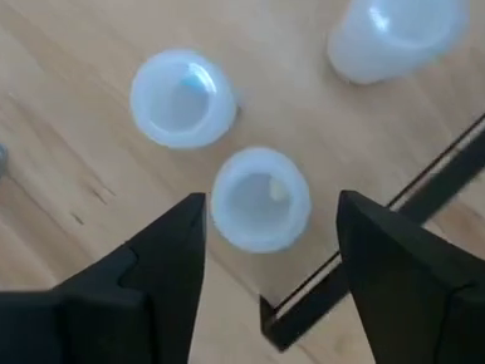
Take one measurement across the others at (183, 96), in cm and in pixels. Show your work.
Actual size ≈ 3.2 cm
Opposite edges: (183, 49), (183, 148)
Apparent size = 148 - 49 = 99 px
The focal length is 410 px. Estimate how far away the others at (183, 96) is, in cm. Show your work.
Depth = focal length * actual size / apparent size = 410 * 3.2 / 99 = 13.3 cm
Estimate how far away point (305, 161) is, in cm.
18.7
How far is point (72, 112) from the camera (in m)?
0.34
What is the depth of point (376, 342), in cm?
8.3
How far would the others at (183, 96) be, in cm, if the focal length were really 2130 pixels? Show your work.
Depth = focal length * actual size / apparent size = 2130 * 3.2 / 99 = 68.8 cm
